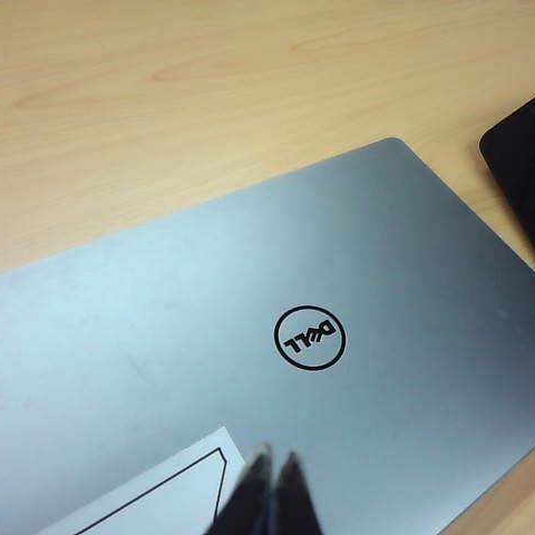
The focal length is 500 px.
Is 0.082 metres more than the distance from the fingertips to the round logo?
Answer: No.
